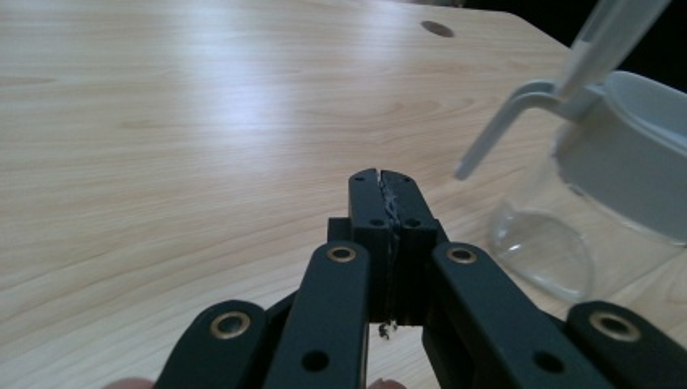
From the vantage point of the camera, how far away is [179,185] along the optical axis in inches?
7.65

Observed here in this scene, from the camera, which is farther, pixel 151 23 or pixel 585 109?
pixel 151 23

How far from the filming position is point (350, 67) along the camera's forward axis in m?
0.34

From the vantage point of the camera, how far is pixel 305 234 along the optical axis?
193 mm

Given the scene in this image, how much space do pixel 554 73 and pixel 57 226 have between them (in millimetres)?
555

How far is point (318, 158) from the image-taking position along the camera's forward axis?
0.24 metres

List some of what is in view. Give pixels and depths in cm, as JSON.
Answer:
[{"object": "lid", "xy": [616, 31], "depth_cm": 13.0}, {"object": "jar", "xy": [598, 201], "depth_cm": 16.1}]

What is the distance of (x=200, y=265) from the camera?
16.6cm

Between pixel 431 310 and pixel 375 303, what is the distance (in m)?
0.01

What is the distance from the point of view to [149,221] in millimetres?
175

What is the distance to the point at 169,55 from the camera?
277 mm

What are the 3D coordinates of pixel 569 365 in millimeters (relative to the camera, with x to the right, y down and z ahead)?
(31, 23, 48)

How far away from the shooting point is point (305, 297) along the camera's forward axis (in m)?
0.06

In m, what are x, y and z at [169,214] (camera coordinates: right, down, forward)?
(-0.090, 0.010, 0.180)

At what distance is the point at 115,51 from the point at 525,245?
1.037 ft

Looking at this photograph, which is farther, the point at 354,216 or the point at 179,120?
the point at 179,120

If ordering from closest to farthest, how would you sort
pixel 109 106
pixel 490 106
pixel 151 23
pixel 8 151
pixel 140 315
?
pixel 140 315
pixel 8 151
pixel 109 106
pixel 151 23
pixel 490 106

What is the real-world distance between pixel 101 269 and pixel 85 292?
11 mm
